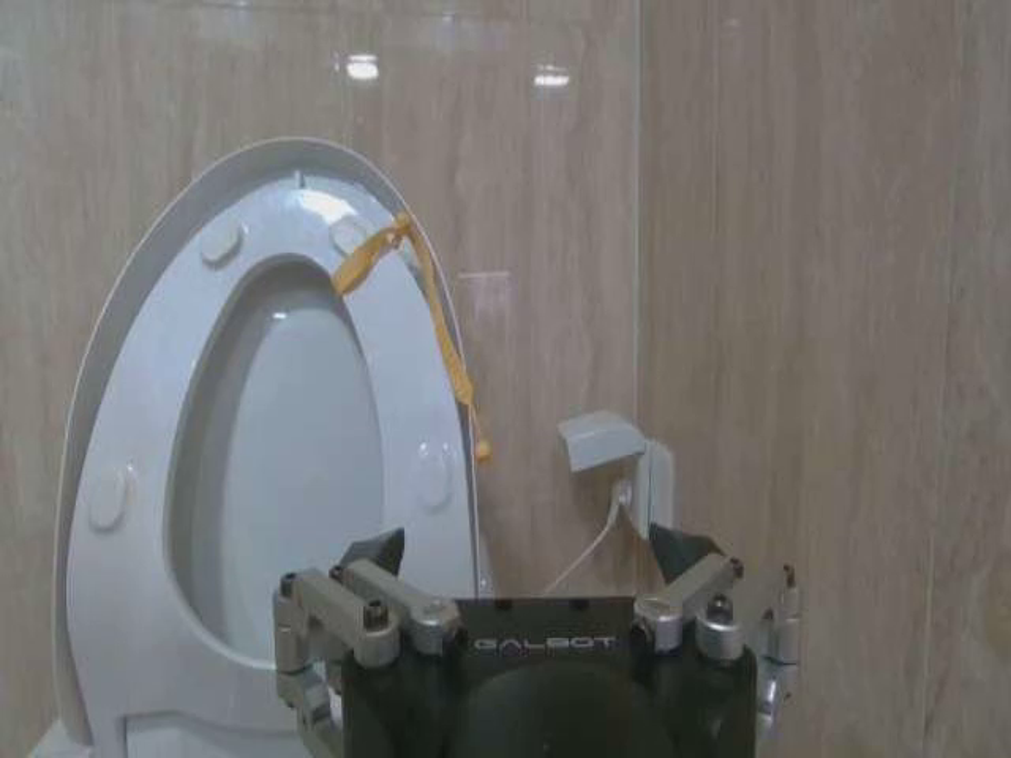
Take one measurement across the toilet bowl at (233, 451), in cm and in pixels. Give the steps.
True size ≈ 39.0 cm
Edges: (67, 438), (470, 471)
Size in the image = sqrt((470 - 67)^2 + (471 - 438)^2) = 404 px
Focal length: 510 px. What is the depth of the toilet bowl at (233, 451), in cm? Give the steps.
Depth = focal length * true size / size in the image = 510 * 39.0 / 404 = 49.2 cm
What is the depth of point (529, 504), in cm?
84.4
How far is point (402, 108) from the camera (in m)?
0.81
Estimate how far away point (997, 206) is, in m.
0.29
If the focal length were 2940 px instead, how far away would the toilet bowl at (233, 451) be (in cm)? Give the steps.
Depth = focal length * true size / size in the image = 2940 * 39.0 / 404 = 283.8 cm
